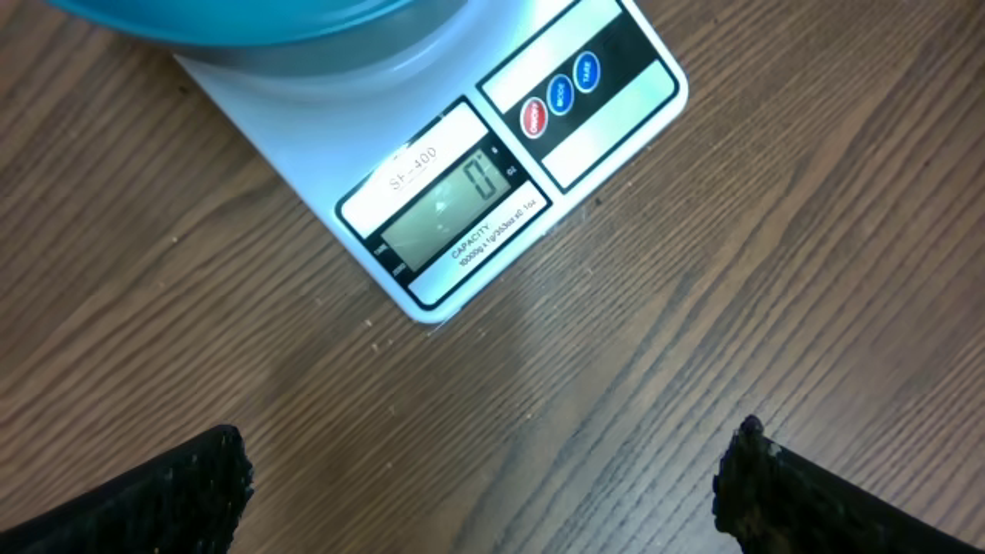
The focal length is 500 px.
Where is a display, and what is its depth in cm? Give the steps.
Position in the image: (439, 216)
Opposite edges: (397, 253), (495, 166)
Size in the image = √((495 − 397)² + (253 − 166)²) = 131 px
True size ≈ 5.1 cm
Depth = focal length × true size ÷ size in the image = 500 × 5.1 ÷ 131 = 19.5 cm
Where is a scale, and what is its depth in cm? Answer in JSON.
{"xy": [442, 148], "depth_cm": 19.4}
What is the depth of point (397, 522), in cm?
21.4
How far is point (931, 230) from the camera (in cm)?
23.2
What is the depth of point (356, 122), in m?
0.189
